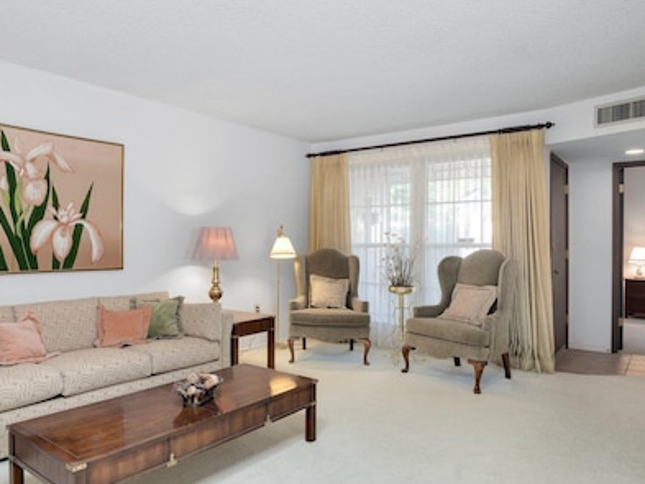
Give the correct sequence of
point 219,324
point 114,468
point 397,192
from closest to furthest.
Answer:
point 114,468 < point 219,324 < point 397,192

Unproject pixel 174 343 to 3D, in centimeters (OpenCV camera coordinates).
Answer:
(-113, 77, 379)

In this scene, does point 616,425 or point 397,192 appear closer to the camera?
point 616,425

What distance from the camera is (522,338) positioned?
17.0 feet

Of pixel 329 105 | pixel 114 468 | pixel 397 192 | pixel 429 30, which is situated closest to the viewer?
pixel 114 468

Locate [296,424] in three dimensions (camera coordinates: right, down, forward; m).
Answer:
(-0.18, 1.20, 3.36)

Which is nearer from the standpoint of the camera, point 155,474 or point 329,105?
point 155,474

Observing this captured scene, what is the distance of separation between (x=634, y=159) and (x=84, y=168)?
231 inches

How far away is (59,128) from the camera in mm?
3817

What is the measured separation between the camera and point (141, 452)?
81.5 inches

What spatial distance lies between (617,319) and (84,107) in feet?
19.8

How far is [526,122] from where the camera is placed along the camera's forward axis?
17.4 feet

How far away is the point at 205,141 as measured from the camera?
5.11 metres

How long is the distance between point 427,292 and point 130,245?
3.20 m

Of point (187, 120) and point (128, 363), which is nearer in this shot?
point (128, 363)

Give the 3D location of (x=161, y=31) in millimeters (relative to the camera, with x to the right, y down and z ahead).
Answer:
(-984, -1274, 3090)

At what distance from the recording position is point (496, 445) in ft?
10.3

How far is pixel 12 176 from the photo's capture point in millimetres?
3497

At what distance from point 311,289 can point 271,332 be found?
3.45 feet

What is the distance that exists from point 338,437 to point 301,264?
2.81m

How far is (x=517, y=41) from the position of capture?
343 centimetres

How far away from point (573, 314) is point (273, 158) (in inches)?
160

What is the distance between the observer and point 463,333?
174 inches
